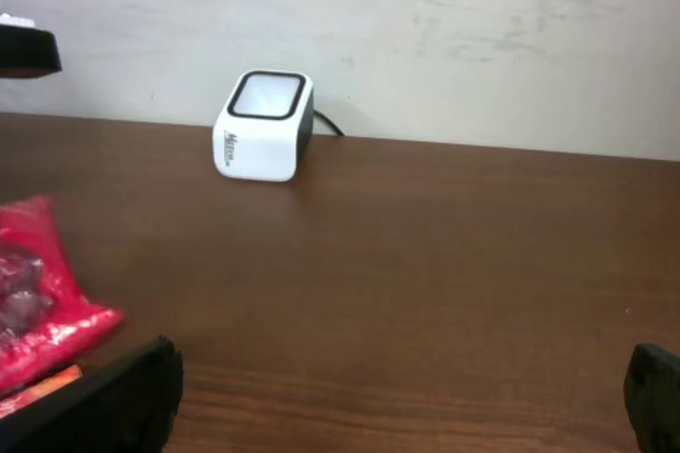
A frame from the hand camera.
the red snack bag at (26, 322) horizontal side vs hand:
left
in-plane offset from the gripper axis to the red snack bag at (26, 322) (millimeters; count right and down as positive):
-225, 112
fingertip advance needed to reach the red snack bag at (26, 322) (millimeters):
144
